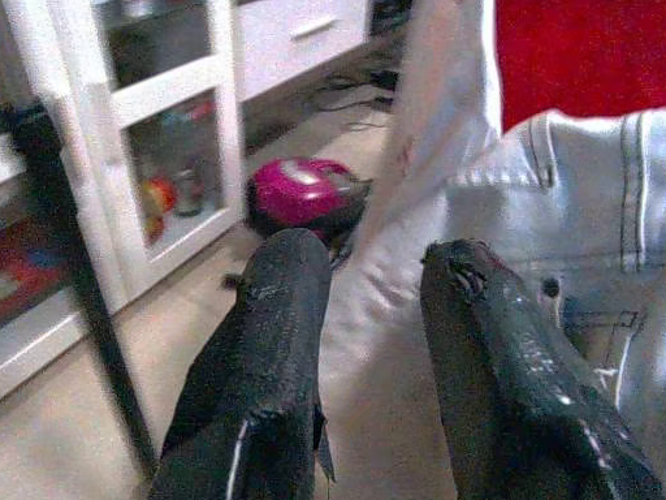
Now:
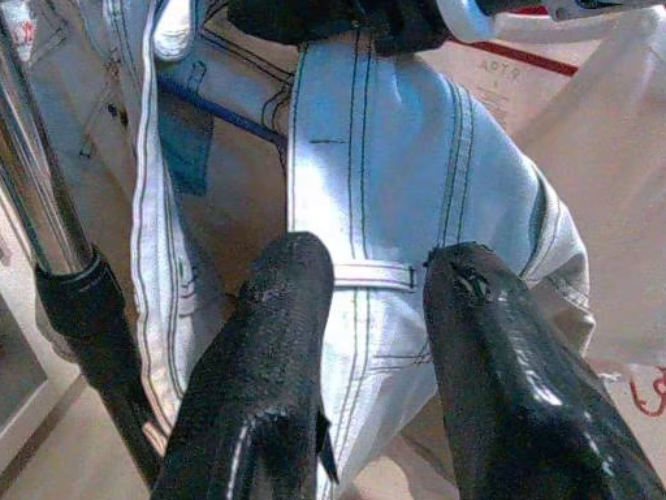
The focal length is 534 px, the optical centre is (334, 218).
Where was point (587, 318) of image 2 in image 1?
hidden
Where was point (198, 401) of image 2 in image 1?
on the gripper
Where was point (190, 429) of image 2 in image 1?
on the gripper
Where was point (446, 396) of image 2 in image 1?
on the gripper
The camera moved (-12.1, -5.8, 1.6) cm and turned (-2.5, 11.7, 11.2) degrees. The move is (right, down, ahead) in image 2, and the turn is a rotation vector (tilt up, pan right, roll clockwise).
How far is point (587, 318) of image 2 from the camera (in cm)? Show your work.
Match in image 1: hidden, so can't triangulate
Estimated depth ≈ 28.2 cm
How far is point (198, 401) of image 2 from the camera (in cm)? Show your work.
Match in image 1: it moves with the camera, so can't triangulate
Estimated depth ≈ 6.2 cm
